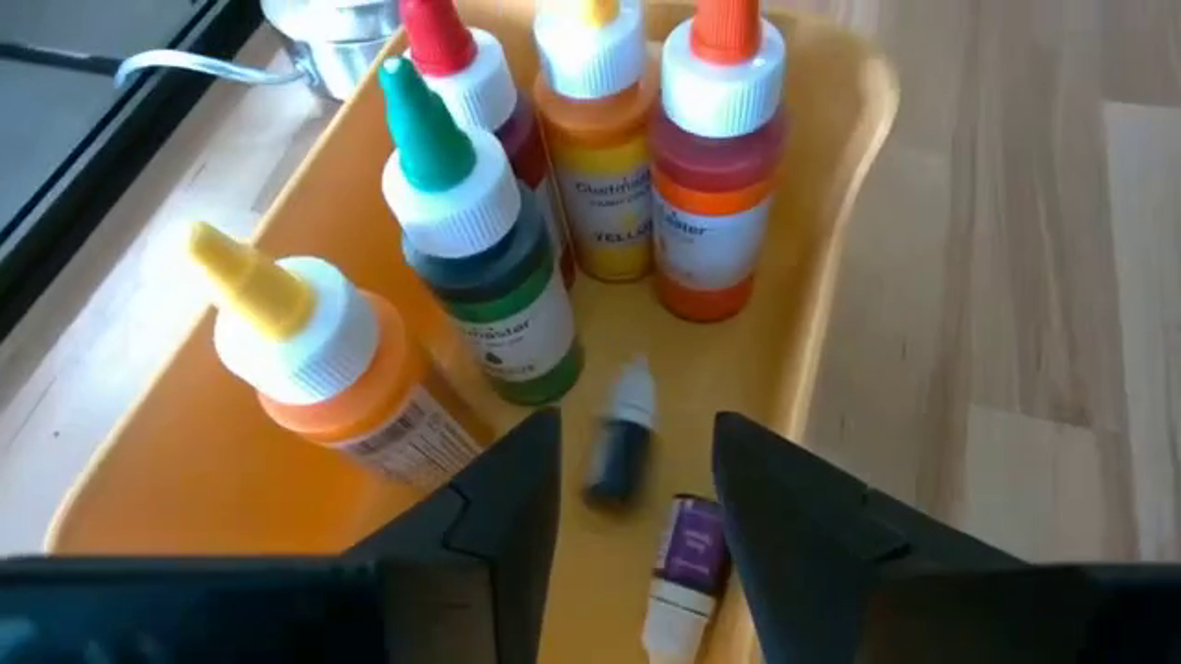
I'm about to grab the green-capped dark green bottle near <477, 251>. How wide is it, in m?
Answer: 0.033 metres
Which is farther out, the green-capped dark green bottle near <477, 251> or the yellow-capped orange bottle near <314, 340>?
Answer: the green-capped dark green bottle
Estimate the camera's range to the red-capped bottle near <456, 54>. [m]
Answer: 0.138 metres
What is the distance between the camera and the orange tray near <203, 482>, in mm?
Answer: 146 millimetres
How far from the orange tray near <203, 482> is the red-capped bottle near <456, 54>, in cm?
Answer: 12.0 centimetres
